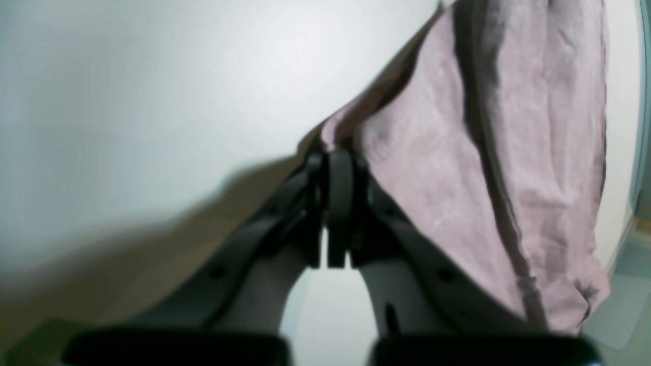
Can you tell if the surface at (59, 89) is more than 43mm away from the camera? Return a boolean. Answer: True
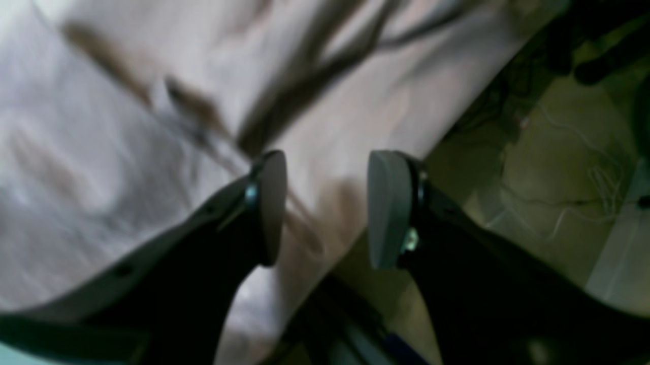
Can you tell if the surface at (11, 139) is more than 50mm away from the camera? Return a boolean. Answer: True
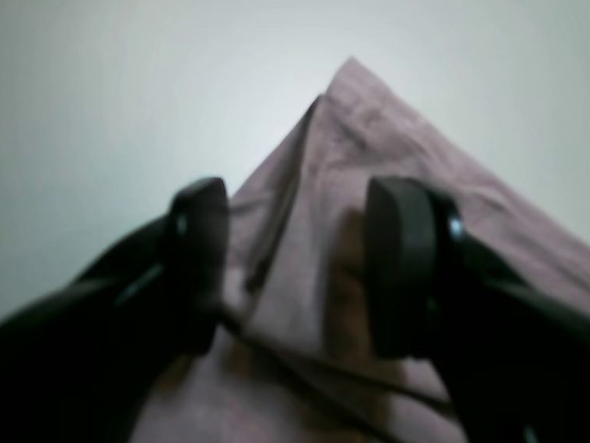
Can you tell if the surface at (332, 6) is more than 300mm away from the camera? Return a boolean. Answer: False
